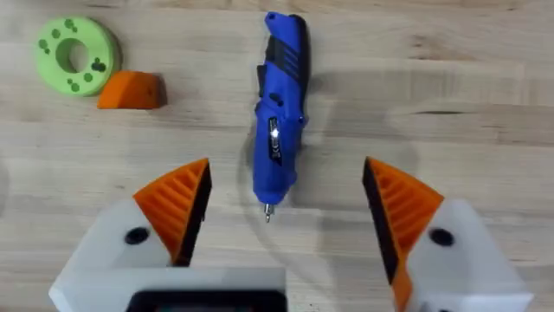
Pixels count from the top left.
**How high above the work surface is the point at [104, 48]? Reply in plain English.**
Its height is 0.020 meters.

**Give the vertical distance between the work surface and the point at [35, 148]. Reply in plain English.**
It's 0.000 meters up.

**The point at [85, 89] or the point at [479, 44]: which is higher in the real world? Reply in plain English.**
The point at [85, 89] is higher.

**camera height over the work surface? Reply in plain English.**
The camera is at 0.371 meters.

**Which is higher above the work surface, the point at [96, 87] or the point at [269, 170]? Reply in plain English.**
It's the point at [269, 170].

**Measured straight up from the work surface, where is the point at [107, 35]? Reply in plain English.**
Its height is 0.016 meters.

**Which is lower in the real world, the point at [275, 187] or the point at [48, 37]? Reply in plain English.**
It's the point at [48, 37].

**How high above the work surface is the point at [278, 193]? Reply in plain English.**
Its height is 0.040 meters.

